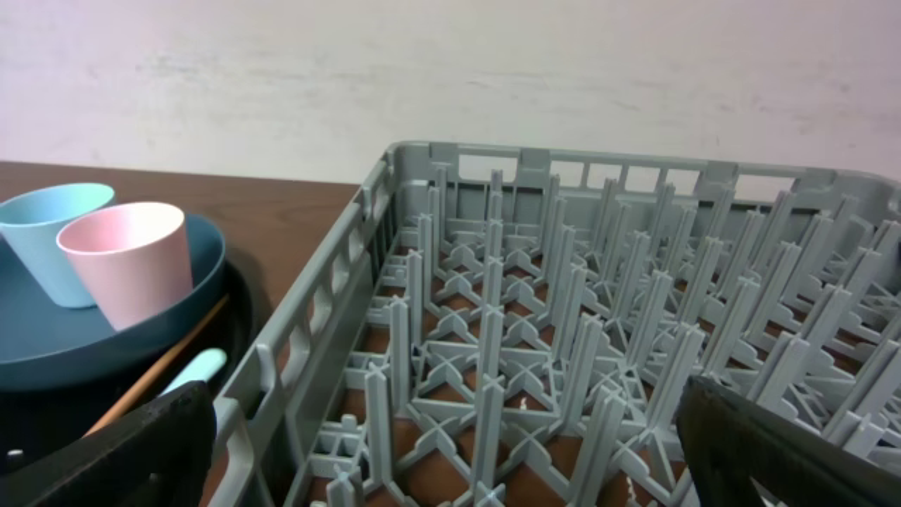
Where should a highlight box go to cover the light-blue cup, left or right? Left.
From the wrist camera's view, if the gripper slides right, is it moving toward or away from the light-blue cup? Away from.
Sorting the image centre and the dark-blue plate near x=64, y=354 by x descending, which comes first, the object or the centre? The centre.
